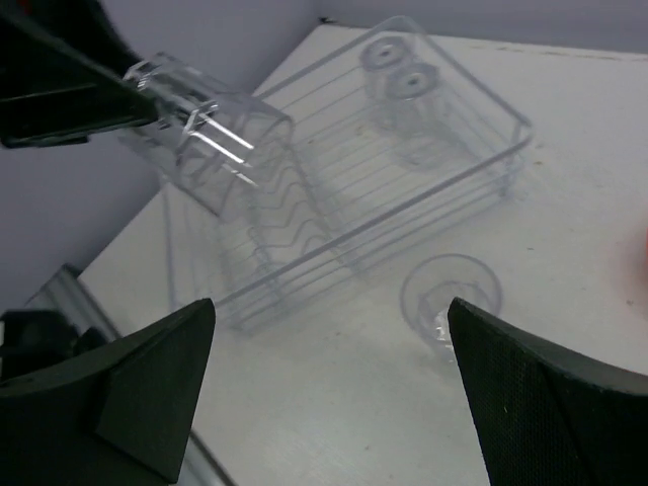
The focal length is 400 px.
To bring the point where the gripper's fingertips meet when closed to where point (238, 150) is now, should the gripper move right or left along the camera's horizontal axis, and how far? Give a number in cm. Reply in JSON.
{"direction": "left", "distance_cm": 5.1}

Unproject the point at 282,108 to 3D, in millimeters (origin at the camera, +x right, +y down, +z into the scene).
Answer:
(-89, -254, 718)

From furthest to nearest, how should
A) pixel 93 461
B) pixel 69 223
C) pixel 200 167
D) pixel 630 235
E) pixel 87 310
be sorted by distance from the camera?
pixel 69 223 → pixel 87 310 → pixel 630 235 → pixel 200 167 → pixel 93 461

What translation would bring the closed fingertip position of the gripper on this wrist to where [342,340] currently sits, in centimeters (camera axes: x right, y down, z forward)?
(1.3, 8.3, 29.0)

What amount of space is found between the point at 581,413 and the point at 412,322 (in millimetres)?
357

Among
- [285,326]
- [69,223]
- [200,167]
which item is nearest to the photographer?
[200,167]

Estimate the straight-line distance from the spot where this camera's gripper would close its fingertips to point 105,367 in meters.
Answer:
0.081

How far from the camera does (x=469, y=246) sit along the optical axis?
1.450 ft

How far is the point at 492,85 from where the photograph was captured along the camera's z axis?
55.6 cm

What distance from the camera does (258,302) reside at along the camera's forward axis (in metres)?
0.512

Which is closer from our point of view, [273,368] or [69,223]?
[273,368]

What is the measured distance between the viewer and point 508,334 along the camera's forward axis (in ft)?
0.343

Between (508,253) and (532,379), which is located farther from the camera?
(508,253)

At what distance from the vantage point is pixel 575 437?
0.235 ft

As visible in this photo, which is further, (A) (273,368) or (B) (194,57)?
(B) (194,57)

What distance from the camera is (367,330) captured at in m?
0.435

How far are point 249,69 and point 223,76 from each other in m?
0.062

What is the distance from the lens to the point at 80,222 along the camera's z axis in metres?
0.703

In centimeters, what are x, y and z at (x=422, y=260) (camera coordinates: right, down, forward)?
(10.3, 1.3, 45.4)

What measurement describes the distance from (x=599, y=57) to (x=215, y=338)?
0.615 metres

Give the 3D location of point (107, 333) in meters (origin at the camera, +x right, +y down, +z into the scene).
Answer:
(-0.324, 0.122, 0.571)

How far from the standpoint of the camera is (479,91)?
561 millimetres

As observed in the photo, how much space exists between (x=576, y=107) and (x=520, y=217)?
0.173 m

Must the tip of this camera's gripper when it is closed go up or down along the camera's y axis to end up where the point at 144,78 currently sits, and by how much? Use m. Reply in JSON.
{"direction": "up", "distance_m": 0.114}

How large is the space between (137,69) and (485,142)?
42.0 cm

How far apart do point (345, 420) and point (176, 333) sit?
321 mm

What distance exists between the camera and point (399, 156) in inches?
21.72
